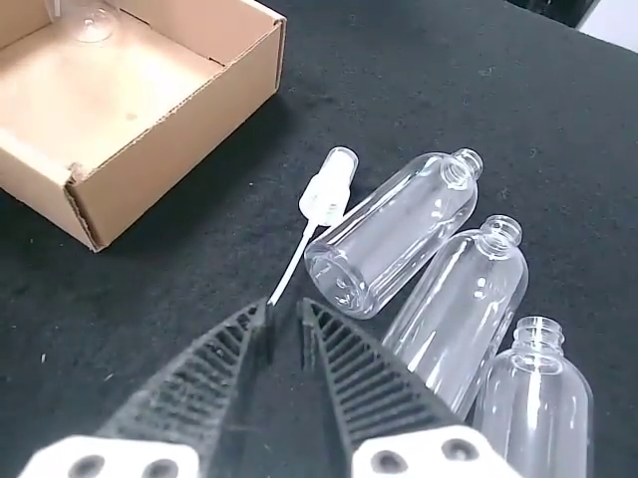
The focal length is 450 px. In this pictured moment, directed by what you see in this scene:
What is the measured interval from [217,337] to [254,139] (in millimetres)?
147

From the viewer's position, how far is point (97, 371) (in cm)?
18.1

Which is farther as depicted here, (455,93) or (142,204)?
(455,93)

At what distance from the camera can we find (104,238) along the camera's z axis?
0.663 feet

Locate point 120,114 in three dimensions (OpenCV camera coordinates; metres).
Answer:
(-0.104, -0.066, 0.245)

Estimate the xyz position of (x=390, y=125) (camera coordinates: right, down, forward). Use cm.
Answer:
(4.4, -6.3, 25.9)

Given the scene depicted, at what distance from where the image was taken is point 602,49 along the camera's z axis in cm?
31.4

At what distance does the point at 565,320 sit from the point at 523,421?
0.073 metres

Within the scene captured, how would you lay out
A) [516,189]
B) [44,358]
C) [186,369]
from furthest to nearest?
[516,189]
[44,358]
[186,369]

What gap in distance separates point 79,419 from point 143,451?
11.8 cm

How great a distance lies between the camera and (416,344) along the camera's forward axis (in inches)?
6.86

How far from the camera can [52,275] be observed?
19.9 centimetres

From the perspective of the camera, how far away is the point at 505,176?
0.817 ft

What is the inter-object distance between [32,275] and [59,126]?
0.276 feet

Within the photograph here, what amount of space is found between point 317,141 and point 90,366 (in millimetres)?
154

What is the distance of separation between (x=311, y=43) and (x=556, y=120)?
15.7 cm

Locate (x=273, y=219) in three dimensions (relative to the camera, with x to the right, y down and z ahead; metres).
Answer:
(-0.020, -0.008, 0.222)

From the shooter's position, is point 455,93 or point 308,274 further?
point 455,93

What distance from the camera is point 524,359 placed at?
0.566 feet

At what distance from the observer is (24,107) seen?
0.791ft

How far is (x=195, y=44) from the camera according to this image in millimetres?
265

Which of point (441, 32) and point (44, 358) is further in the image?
point (441, 32)

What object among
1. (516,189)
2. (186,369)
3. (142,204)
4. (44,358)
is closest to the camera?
(186,369)
